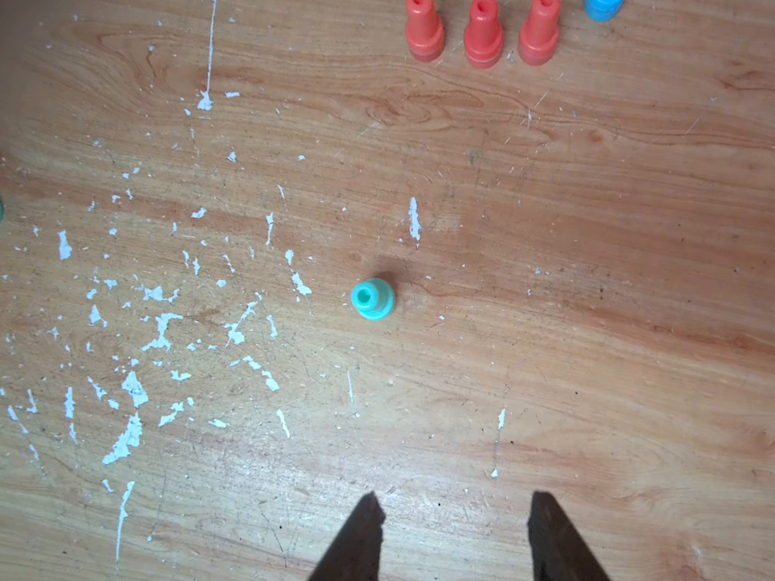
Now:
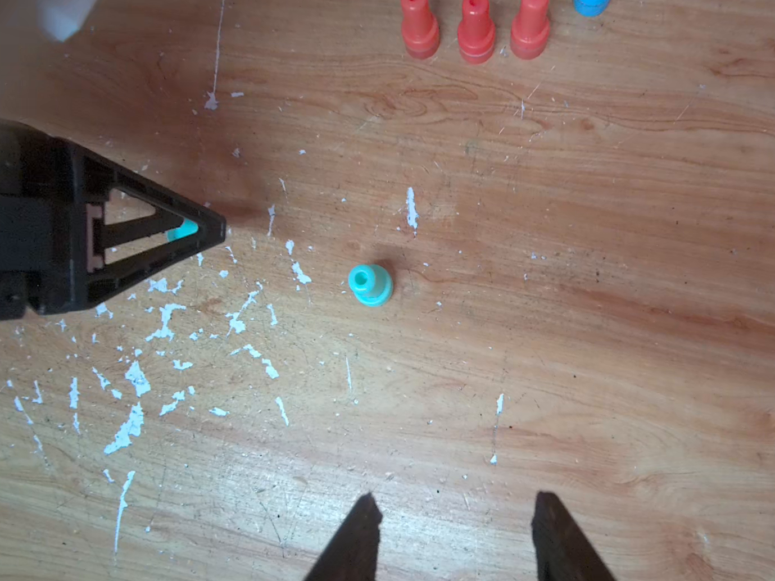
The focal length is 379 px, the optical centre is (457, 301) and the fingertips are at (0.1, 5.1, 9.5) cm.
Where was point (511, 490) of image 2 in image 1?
[511, 504]
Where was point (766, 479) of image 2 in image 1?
[760, 495]
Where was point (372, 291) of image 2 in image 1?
[375, 308]
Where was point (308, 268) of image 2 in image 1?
[309, 279]
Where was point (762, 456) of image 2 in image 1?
[757, 473]
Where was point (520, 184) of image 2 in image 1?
[525, 197]
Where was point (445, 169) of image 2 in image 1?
[449, 180]
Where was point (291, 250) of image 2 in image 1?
[291, 260]
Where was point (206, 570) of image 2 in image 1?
[209, 579]
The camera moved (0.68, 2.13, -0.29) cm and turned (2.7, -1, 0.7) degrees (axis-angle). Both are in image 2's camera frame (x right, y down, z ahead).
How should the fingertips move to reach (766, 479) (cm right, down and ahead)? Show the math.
Same point in image 1: (760, 495)
Lens distortion: small
Corrected for the turn = (760, 495) rotated by (-2.7, 1, -0.7) degrees = (782, 517)
Disparity in y = 517 - 479 = 38 px
Pixels from centre = 517 - 301 = 216 px
Depth = (focal length * move down - pixels from centre * move ahead) / disparity = (379 * 2.13 - 216 * (-0.29)) / 38 = (807.27 - (-62.64)) / 38 = 869.91 / 38 = 22.9 cm
Right of the camera: about 18.8 cm
Down from the camera: about 10.1 cm
Offset = (right, down, depth) - fingertips = (18.8, 10.1, 22.9) - (0.1, 5.1, 9.5) = (18.7, 5.0, 13.4) cm
Would closing now pinch that exact spot? no
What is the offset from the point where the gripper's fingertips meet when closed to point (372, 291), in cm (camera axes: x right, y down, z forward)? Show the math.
Same point in image 1: (375, 308)
Lens distortion: small
Corrected for the turn = (375, 308) rotated by (-2.7, 1, -0.7) degrees = (382, 327)
Disparity in y = 327 - 291 = 36 px
Pixels from centre = 327 - 301 = 26 px
Depth = (focal length * move down - pixels from centre * move ahead) / disparity = (379 * 2.13 - 26 * (-0.29)) / 36 = (807.27 - (-7.54)) / 36 = 814.81 / 36 = 22.6 cm
Right of the camera = (x - centre x) * depth / focal length = (372 - 457) * 22.6 / 379 = -5.1 cm
Down from the camera = (y - centre y) * depth / focal length = (291 - 301) * 22.6 / 379 = -0.6 cm
Offset = (right, down, depth) - fingertips = (-5.1, -0.6, 22.6) - (0.1, 5.1, 9.5) = (-5.2, -5.7, 13.1) cm
Would closing now pinch that exact spot? no
